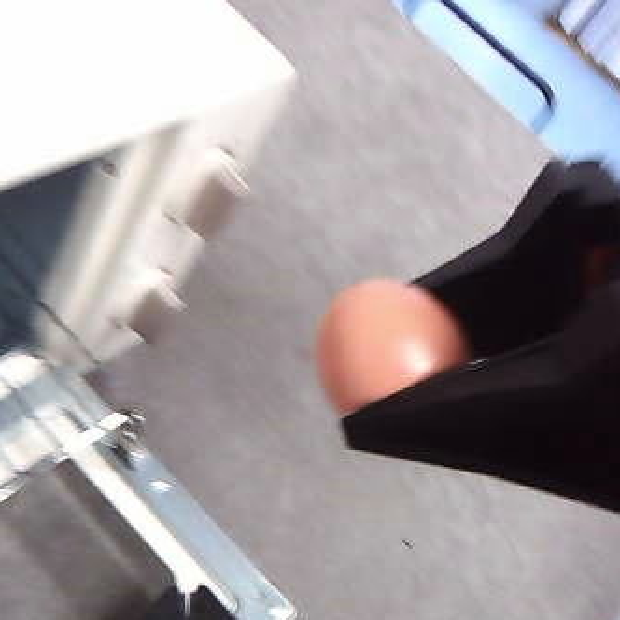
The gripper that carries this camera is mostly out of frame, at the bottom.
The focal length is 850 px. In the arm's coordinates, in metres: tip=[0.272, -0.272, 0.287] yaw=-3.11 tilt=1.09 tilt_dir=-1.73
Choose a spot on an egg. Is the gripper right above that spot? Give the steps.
Egg: at (389, 337)
Spot straight below the gripper: below the picture
Offset right in the picture ≈ 0.066 m
Offset up in the picture ≈ 0.103 m
Picture right, in the arm's axes = (cos(yaw), sin(yaw)) = (cos(-3.11), sin(-3.11)) = (-1.000, -0.032)
Picture up, in the arm's axes = (-sin(yaw), cos(yaw)) = (0.032, -1.000)
Move = offset right · picture right + offset up · picture up = 0.066 · (-1.000, -0.032) + 0.103 · (0.032, -1.000) = (-0.063, -0.105) m
New position = tip + move = (0.272, -0.272) + (-0.063, -0.105) = (0.209, -0.377) m
Distance to move = √((-0.063)² + (-0.105)²) = 0.122 m
Lined up (within 0.02 m)? 0.122 ≥ 0.02, so no
